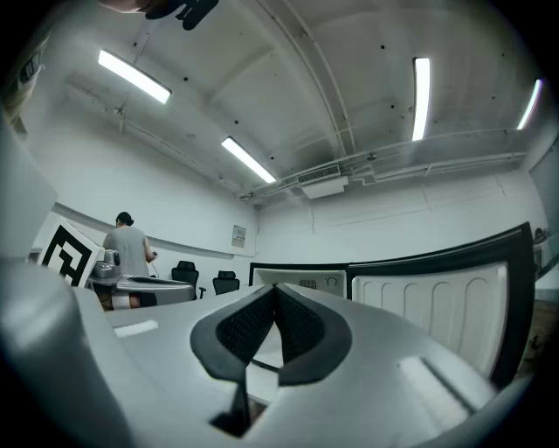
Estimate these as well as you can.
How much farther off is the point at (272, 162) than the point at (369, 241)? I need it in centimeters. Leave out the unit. 53
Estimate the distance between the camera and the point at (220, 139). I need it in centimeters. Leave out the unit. 213
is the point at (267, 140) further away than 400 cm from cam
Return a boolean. false
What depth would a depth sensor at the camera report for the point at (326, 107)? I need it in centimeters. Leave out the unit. 156
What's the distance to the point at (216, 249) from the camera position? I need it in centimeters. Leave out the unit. 287
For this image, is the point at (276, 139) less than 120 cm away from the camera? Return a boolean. false
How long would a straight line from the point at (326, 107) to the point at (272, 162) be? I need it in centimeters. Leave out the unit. 157
